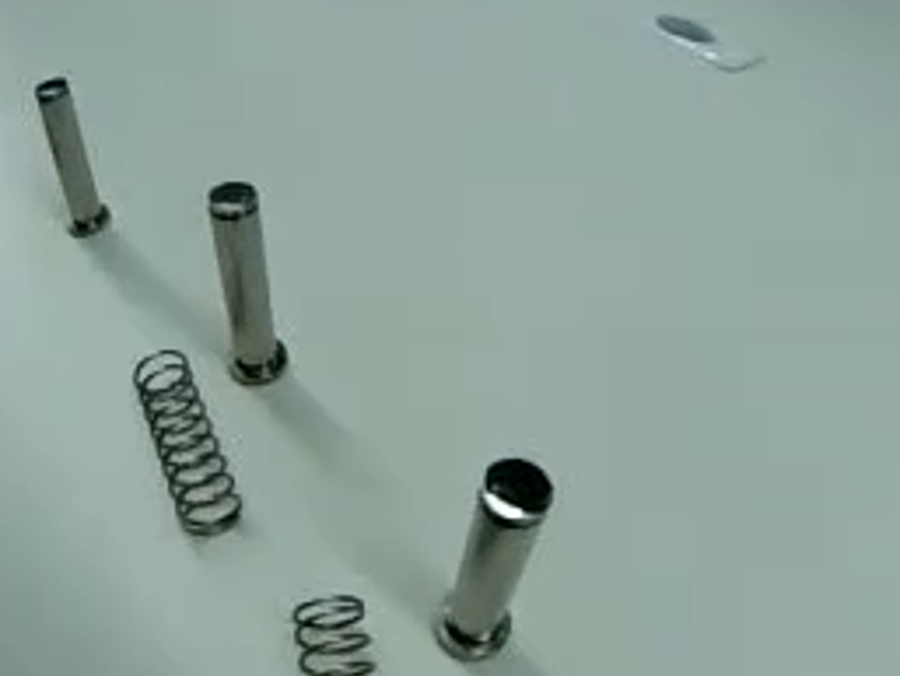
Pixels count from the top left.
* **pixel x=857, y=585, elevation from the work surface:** 0.0 cm
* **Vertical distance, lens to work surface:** 15.4 cm
